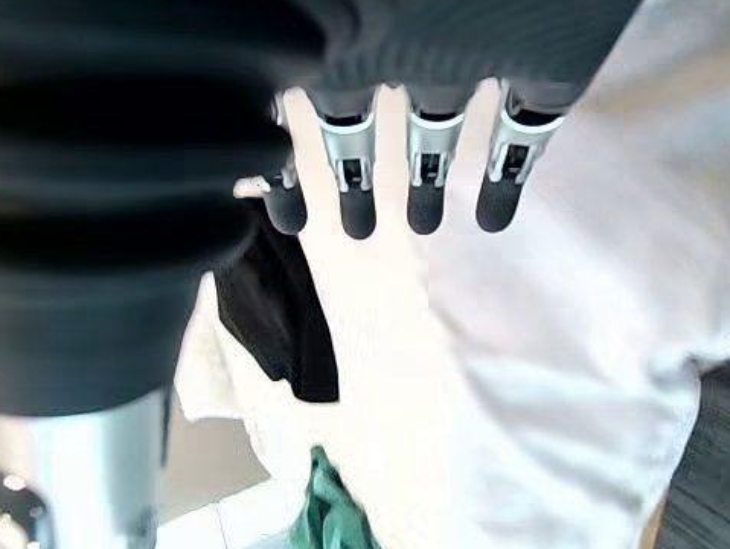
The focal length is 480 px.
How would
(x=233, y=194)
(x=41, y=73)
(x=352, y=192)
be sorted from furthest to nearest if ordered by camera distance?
(x=352, y=192)
(x=233, y=194)
(x=41, y=73)

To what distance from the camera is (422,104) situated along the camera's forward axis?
0.13 meters

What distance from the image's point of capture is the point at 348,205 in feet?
0.59

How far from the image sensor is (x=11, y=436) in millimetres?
66

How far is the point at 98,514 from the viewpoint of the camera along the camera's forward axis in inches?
3.31

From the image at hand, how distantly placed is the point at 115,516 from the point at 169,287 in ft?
0.18

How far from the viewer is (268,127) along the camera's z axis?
67mm

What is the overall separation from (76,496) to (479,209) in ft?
0.45

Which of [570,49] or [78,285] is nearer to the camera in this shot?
[78,285]

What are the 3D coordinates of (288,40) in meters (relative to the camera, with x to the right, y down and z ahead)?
(-0.010, -0.029, 0.062)

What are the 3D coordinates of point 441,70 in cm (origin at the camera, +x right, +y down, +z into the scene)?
(1.3, -3.6, 8.8)

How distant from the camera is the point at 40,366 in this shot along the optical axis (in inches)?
2.34

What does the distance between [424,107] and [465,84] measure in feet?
0.12

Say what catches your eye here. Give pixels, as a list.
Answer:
- black garment (281, 314)

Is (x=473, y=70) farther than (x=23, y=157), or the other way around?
(x=473, y=70)

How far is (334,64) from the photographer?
3.17 inches

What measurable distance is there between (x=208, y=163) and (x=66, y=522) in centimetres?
6.9

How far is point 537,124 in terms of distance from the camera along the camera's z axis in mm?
117
